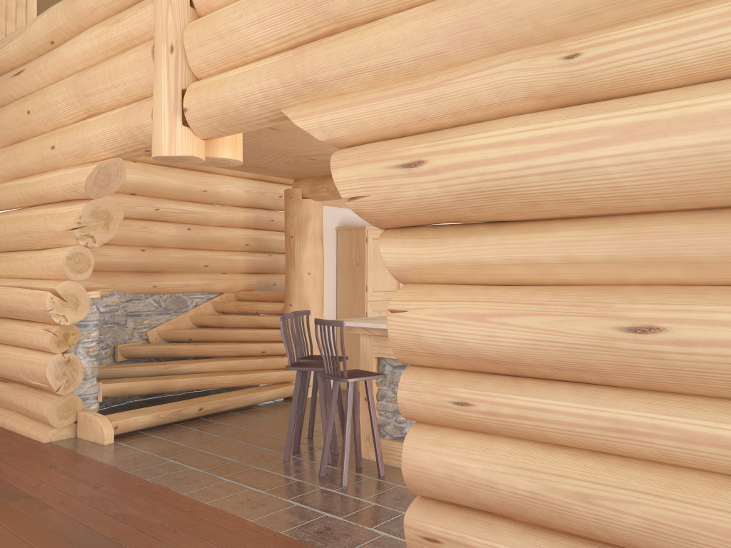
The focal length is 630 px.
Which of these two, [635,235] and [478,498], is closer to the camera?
[635,235]

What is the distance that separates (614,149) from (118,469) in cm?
479

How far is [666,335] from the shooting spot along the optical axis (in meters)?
2.53

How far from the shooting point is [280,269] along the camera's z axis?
10251mm

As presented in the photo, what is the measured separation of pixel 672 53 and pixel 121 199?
7138 mm

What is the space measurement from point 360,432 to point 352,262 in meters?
3.81

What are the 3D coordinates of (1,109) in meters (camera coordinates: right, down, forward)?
(-4.18, -1.89, 7.28)

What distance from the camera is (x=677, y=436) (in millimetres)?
2528

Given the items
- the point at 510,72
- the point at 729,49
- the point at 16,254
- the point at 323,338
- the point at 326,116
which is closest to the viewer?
the point at 729,49

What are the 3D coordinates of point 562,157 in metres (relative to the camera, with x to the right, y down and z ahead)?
(0.86, -0.51, 2.78)

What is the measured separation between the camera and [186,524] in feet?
14.0

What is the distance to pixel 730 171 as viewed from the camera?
240 centimetres

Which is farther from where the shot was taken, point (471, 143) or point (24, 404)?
point (24, 404)

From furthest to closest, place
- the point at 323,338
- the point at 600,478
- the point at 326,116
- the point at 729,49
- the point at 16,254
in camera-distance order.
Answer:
the point at 16,254
the point at 323,338
the point at 326,116
the point at 600,478
the point at 729,49

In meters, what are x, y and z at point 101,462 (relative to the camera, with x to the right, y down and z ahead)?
(-2.37, 1.69, 5.68)

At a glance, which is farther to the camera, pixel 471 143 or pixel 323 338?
pixel 323 338

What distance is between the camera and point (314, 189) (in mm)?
8630

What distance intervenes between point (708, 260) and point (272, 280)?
8.08 meters

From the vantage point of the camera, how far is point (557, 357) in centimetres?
285

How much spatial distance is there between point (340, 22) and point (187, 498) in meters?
3.55

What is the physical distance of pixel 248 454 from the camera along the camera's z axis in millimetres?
5920

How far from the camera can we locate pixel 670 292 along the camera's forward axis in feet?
8.61

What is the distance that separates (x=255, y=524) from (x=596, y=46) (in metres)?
3.53
